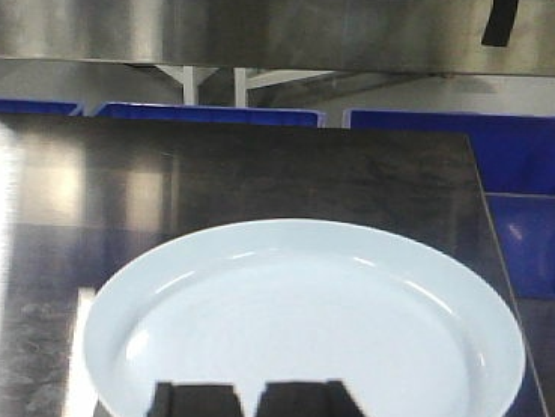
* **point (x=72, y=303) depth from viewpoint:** 36.3 cm
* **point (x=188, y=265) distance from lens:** 37.5 cm
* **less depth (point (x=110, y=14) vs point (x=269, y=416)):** Point (x=269, y=416)
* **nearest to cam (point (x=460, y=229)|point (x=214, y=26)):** Point (x=460, y=229)
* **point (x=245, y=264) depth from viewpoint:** 38.7 cm
